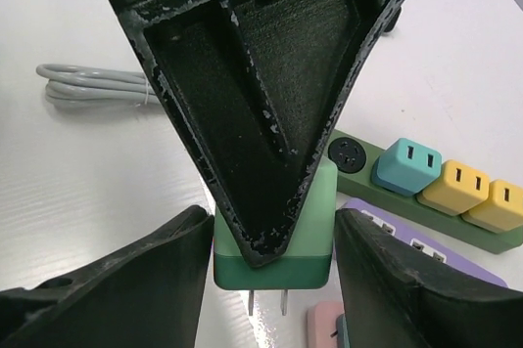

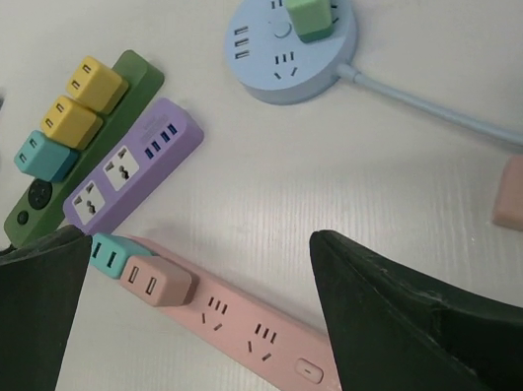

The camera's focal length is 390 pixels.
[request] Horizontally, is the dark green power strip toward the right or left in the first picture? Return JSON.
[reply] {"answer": "right"}
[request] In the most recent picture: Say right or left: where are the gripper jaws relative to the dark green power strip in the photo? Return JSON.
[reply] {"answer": "right"}
